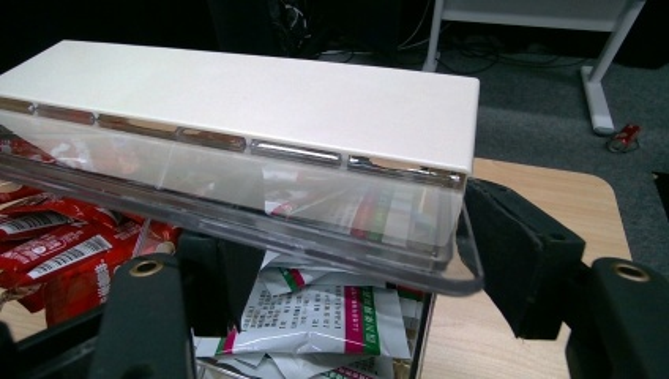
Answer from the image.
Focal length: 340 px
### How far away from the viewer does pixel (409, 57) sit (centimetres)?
Around 182.6 centimetres.

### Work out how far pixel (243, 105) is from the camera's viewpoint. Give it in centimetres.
About 16.0 centimetres.

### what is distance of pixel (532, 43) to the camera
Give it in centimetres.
177.6 centimetres.

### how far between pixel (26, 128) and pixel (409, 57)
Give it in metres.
They're about 1.875 metres apart.

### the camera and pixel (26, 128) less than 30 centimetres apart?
Yes

